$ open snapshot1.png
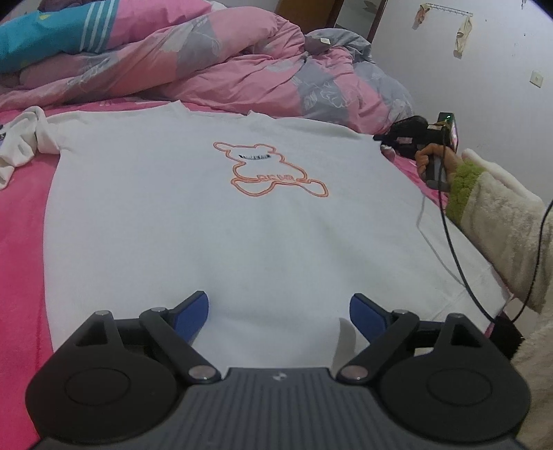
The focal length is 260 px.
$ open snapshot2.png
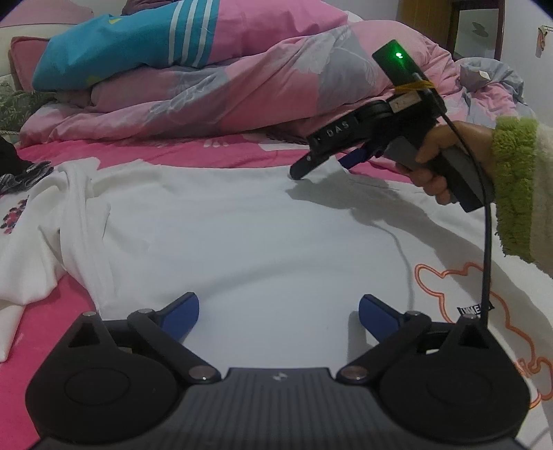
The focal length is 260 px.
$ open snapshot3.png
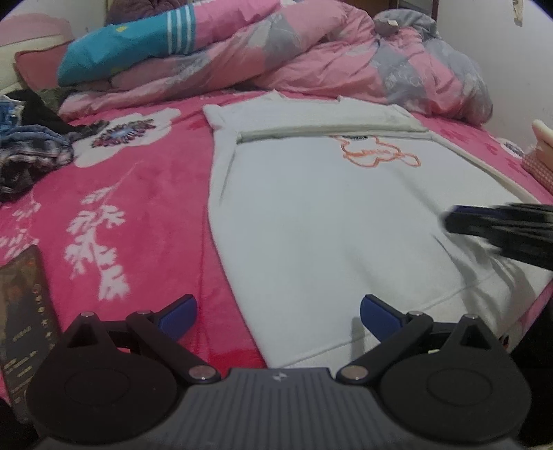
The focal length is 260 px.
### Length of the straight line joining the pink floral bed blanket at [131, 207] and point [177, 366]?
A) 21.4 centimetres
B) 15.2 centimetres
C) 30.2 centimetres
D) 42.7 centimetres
A

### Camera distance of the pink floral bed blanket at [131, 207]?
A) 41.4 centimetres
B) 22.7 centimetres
B

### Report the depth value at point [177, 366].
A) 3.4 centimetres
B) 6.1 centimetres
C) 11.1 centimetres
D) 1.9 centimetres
B

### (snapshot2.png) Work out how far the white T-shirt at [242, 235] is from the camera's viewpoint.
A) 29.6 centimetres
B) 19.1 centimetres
B

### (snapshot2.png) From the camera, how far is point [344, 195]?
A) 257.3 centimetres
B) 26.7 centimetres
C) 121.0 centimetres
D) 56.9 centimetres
B

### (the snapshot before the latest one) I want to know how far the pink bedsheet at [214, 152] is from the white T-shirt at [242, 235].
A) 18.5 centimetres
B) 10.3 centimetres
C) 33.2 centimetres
A

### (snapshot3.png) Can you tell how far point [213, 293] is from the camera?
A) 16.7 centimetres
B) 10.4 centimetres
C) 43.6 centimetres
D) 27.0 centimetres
A

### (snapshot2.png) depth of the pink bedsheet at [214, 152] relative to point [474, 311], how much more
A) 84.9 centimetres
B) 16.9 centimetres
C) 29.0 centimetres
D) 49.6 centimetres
B

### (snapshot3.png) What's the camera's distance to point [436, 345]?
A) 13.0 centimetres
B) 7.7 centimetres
B

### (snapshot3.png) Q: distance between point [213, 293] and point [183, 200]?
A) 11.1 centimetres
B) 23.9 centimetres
A

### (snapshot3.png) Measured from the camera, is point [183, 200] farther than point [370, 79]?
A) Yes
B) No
B

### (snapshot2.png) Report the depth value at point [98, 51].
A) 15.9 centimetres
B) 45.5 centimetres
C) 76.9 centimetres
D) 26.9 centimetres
D

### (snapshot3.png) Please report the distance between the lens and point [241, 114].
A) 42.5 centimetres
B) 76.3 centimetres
A

